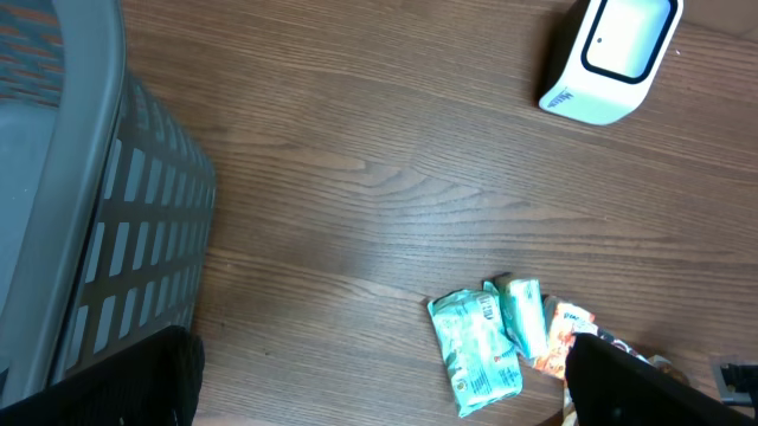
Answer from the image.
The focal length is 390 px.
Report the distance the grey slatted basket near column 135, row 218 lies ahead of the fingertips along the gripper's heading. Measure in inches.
Approximately 4.0 inches
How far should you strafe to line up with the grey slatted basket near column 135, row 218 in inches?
Left by 4.8 inches
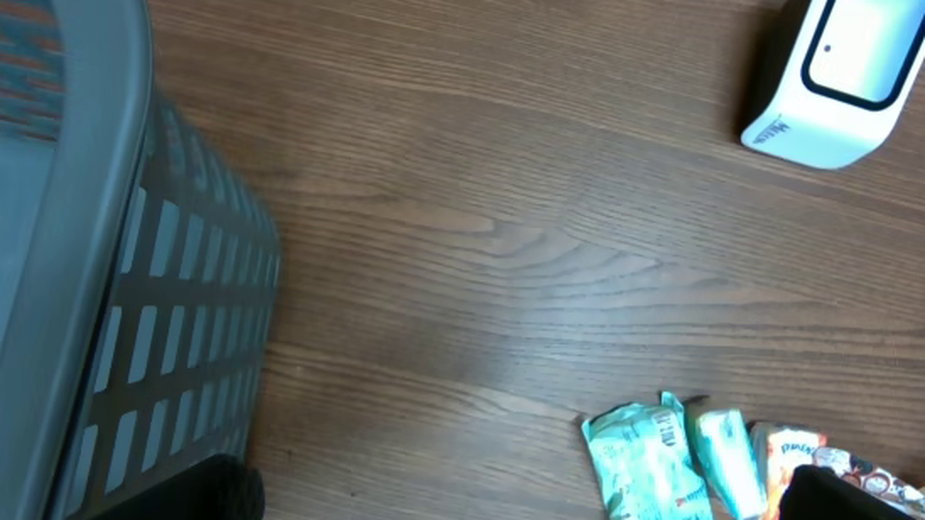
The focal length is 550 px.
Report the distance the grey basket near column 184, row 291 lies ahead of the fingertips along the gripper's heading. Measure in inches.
Approximately 4.7 inches
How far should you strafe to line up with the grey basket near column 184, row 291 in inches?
Left by 5.0 inches
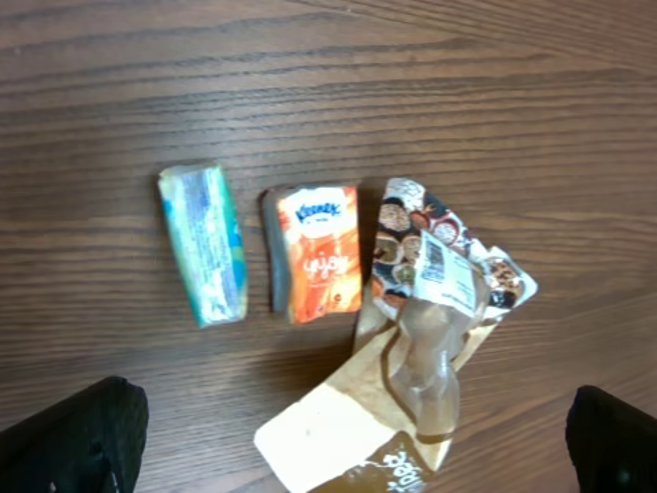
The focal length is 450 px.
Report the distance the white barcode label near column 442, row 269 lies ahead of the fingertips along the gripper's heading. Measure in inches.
Approximately 5.9 inches
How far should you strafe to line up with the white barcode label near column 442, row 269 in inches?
Right by 2.0 inches
